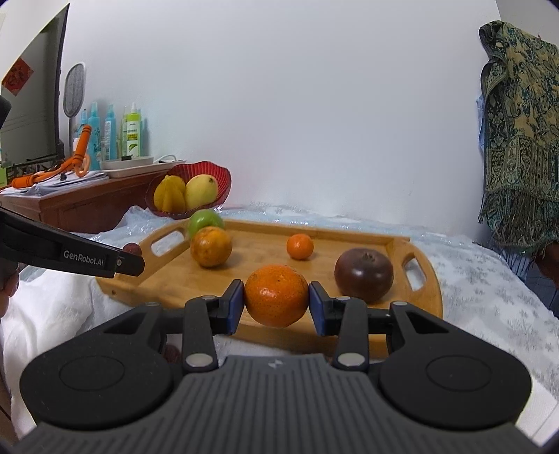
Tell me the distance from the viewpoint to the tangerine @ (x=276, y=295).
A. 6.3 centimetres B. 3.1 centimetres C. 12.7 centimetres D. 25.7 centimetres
C
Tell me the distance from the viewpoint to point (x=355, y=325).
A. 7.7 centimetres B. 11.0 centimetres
A
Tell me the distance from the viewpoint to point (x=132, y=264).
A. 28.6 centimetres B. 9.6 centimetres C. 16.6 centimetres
C
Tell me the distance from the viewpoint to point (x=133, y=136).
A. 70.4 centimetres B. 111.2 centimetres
A
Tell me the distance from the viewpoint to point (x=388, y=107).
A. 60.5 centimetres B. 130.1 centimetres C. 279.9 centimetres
A
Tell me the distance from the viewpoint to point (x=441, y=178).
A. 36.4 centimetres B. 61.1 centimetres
B
